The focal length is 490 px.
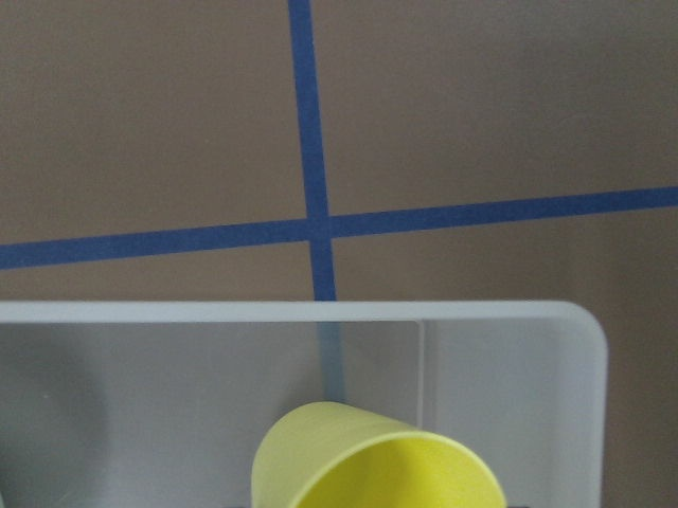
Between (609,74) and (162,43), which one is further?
(609,74)

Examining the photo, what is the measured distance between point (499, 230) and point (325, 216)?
8.3 cm

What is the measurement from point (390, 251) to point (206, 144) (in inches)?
3.65

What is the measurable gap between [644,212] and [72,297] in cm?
26.7

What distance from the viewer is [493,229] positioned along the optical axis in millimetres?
231

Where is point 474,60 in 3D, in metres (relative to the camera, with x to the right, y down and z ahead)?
(0.063, -0.091, 0.229)

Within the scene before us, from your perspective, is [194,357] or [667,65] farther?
[667,65]

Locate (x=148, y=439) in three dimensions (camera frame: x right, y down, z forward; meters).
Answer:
(-0.079, 0.076, 0.205)

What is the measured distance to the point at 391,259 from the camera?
0.733 ft

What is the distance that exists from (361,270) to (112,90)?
0.129m

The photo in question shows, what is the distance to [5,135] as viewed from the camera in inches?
7.74

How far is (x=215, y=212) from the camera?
0.210 metres

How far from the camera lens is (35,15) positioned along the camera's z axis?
0.198 meters

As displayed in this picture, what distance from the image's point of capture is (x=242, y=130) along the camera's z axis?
21.2 cm

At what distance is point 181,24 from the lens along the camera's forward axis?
8.17 inches

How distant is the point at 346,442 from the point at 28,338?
0.136 m

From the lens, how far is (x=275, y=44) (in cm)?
21.4

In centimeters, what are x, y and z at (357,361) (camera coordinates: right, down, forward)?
(0.8, 4.7, 22.0)

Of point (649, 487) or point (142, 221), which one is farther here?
point (649, 487)

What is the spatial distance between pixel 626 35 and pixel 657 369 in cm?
16.8

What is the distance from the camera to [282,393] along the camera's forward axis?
8.44 inches
